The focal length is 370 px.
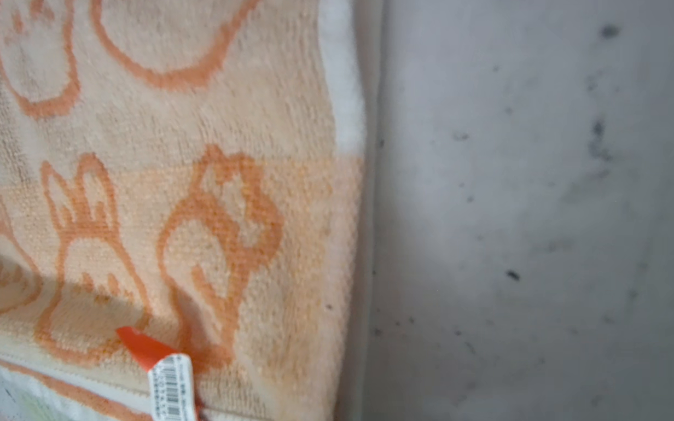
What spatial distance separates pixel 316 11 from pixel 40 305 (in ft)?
0.45

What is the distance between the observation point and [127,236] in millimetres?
107

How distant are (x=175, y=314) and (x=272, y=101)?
0.07 m

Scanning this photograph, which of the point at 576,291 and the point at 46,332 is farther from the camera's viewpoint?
the point at 46,332

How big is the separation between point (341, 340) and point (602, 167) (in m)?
0.06

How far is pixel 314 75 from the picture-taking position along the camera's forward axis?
7.6 cm

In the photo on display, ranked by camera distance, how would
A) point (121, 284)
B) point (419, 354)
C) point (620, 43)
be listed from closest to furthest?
point (620, 43) → point (419, 354) → point (121, 284)

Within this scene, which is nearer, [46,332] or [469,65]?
[469,65]

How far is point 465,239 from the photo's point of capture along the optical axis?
0.07 metres

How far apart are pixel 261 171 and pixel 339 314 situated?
35mm

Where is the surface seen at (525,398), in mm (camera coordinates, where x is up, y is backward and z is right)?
(-36, -77, 38)

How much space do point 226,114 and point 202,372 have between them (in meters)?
0.07

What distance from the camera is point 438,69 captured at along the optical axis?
0.07 m

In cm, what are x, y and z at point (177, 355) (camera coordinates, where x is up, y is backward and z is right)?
(-3.9, -9.9, -4.6)

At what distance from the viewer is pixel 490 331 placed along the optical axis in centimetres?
7.7

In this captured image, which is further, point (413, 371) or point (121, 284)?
point (121, 284)

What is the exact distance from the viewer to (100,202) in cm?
11.0

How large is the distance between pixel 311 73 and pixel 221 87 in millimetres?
22

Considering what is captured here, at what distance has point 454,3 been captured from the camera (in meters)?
0.07

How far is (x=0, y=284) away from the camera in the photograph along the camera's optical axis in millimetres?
139

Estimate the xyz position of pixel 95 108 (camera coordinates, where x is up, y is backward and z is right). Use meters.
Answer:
(0.028, -0.104, -0.071)

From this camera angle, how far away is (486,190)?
72mm

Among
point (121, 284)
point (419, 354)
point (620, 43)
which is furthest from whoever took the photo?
point (121, 284)
